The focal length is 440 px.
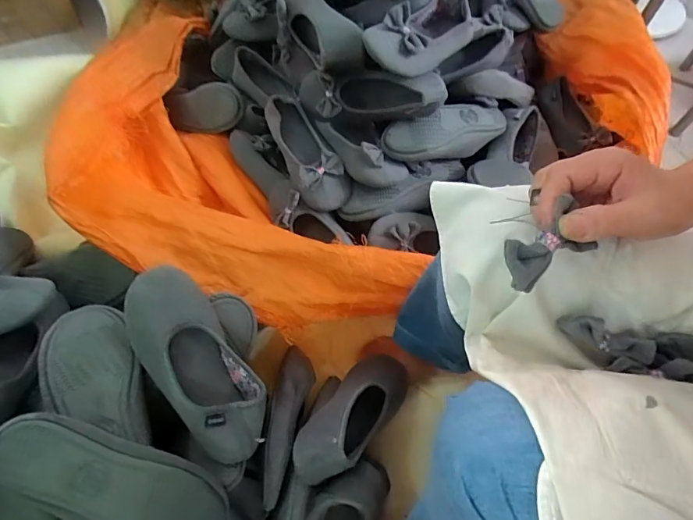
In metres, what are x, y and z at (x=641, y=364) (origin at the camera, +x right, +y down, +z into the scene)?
(0.240, 0.085, 0.353)

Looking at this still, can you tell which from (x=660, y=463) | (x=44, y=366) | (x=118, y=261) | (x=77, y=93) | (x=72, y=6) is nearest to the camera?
(x=660, y=463)

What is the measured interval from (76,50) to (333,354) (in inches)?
41.87

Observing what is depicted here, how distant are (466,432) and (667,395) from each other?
14.5cm

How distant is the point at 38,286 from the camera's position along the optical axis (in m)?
0.612

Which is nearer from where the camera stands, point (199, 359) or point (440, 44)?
point (199, 359)

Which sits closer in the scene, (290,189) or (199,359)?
(199,359)

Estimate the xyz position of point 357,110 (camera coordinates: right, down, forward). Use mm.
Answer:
(18, -252, 734)

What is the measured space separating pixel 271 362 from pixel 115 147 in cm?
47.3

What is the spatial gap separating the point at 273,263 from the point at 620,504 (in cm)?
48.8

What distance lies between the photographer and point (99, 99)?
0.795 metres

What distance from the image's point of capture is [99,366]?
0.492 metres

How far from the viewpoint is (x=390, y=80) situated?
70.4cm

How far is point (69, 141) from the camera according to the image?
0.677 meters

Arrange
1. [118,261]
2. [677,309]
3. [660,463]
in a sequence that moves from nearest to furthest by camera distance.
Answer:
[660,463] → [677,309] → [118,261]

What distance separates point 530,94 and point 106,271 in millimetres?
823

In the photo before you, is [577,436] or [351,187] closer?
[577,436]

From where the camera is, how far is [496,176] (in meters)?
0.744

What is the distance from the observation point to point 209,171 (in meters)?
0.839

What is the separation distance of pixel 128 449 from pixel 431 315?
0.384 meters

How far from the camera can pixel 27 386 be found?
1.729 ft

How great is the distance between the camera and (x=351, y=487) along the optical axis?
0.522 metres

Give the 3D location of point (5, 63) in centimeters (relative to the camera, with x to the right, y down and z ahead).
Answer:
(-85.7, -49.3, 109.3)
